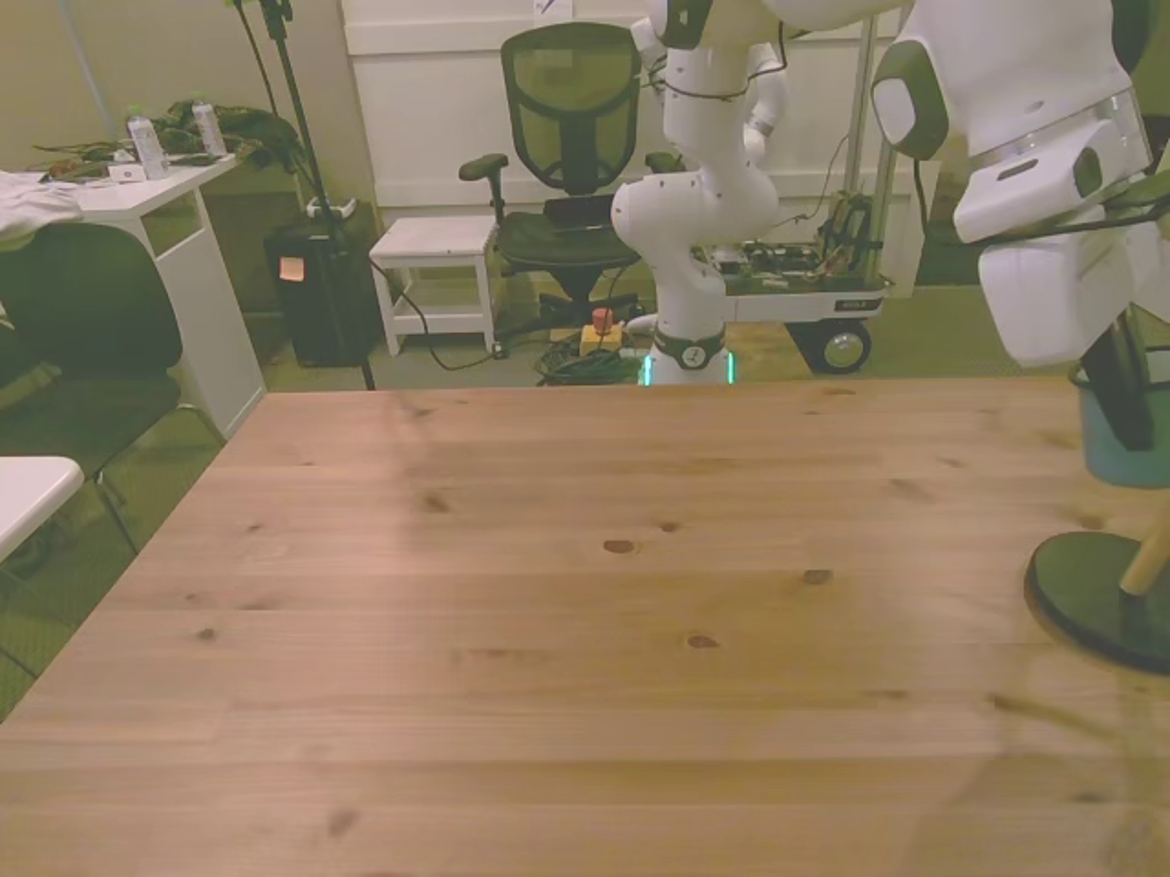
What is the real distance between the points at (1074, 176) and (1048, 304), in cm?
6.8
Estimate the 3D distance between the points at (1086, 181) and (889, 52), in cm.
19.0
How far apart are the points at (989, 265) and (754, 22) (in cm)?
51.9
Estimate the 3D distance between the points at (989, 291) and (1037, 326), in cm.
3.3
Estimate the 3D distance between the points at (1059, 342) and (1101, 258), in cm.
7.9
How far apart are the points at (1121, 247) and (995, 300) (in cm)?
11.4
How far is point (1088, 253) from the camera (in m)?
0.432
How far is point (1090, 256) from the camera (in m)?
0.434
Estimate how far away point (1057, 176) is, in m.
0.393
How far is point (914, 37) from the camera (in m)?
0.483
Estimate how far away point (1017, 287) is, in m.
0.412
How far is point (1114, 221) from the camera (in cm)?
46.2
